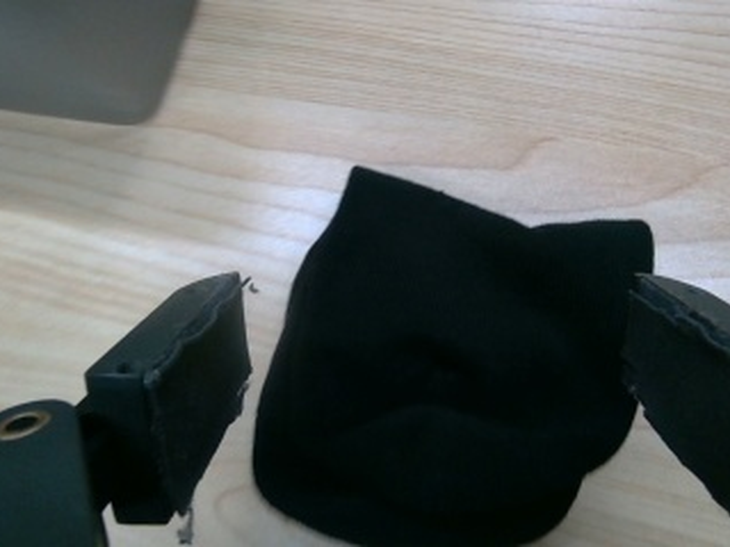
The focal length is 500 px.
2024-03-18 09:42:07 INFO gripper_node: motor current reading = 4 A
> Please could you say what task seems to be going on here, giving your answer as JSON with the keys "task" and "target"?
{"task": "apparently positioning a gripper around an item, perhaps to grasp it", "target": "black fabric item"}
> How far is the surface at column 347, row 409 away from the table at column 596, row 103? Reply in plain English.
Looks like 12.3 cm.
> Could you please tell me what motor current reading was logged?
4 A
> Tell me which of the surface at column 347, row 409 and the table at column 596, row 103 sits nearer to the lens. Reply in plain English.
The surface at column 347, row 409.
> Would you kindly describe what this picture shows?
A black cloth item lies on a light wood-grain surface between two dark gripper fingers, with part of a grey object in the top left corner.
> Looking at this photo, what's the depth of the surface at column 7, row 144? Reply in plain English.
I'd say 17.9 cm.
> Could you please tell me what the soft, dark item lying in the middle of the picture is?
It looks like a piece of black fabric, possibly a knitted hat.
